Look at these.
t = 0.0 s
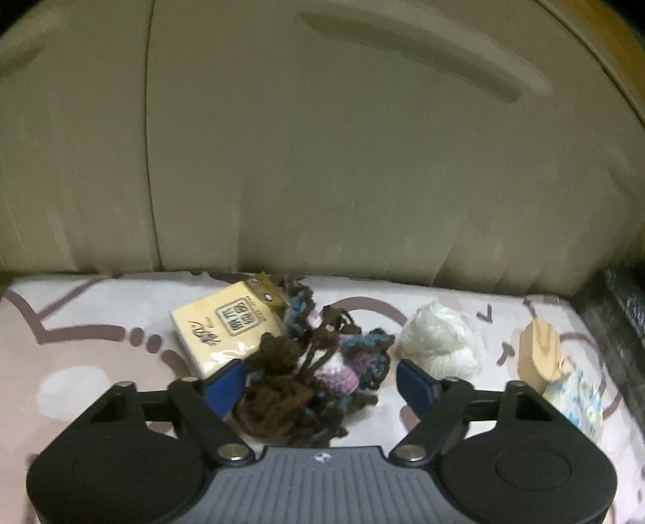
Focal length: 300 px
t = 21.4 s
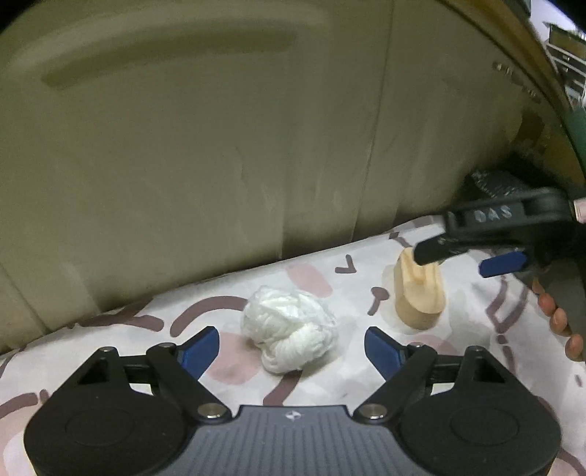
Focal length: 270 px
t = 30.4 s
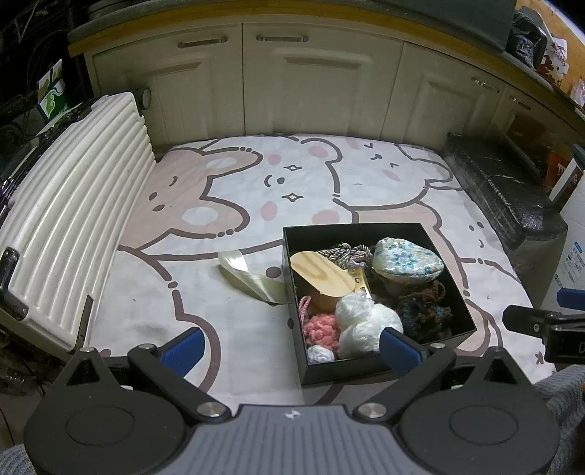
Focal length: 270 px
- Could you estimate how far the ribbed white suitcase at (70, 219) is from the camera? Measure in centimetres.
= 29.0
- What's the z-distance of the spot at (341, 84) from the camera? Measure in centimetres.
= 55.0
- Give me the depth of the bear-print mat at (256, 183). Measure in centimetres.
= 46.7
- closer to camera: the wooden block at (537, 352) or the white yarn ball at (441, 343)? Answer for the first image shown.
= white yarn ball
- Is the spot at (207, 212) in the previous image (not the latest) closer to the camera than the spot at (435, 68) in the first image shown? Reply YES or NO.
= NO
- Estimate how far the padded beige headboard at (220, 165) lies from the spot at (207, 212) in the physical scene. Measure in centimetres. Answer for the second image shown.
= 3.9
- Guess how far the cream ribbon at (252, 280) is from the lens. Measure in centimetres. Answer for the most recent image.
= 32.8
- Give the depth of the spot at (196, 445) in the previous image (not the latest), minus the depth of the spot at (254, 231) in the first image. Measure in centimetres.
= -16.8
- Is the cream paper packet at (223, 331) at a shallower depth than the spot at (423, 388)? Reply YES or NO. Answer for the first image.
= NO
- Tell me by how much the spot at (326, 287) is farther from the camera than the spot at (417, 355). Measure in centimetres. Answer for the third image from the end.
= 4.1
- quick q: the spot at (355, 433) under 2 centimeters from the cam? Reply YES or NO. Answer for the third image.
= NO
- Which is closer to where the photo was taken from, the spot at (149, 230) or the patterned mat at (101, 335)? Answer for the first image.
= patterned mat at (101, 335)
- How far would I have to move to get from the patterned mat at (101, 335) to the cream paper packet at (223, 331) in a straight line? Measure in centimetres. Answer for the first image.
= 8.8
